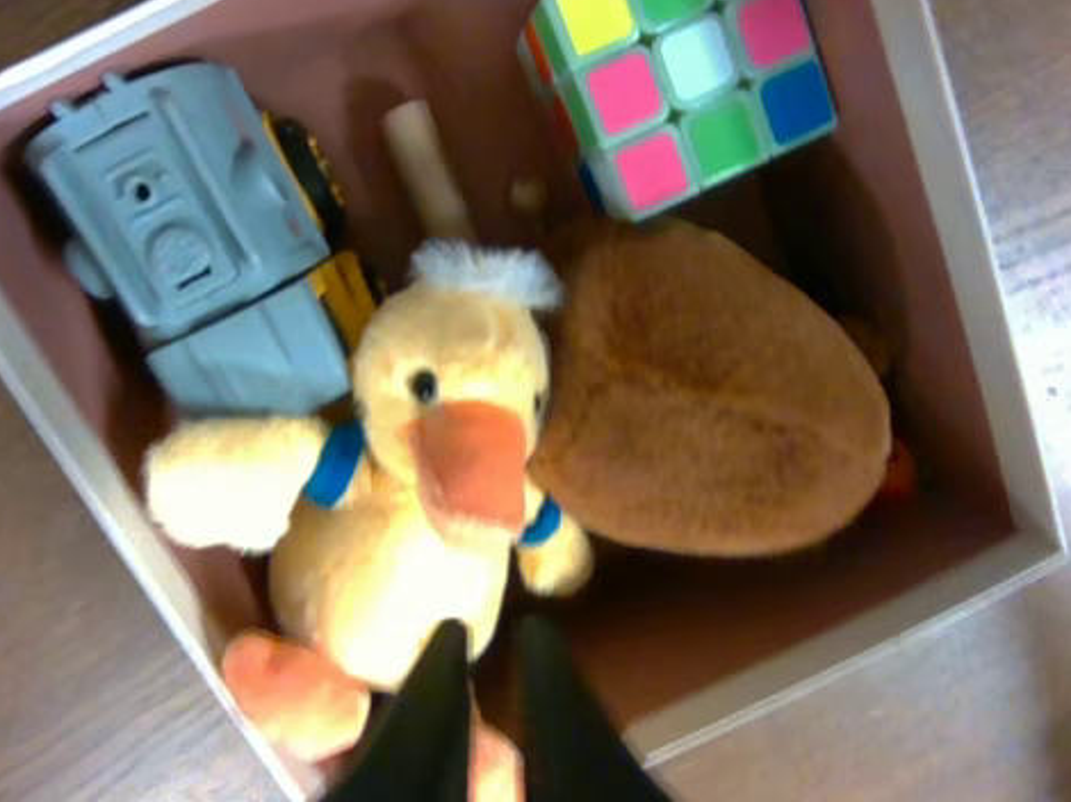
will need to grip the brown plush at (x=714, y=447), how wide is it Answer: around 0.076 m
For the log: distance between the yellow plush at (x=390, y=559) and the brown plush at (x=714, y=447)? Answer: around 0.080 m
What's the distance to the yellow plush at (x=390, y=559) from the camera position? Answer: around 0.177 m
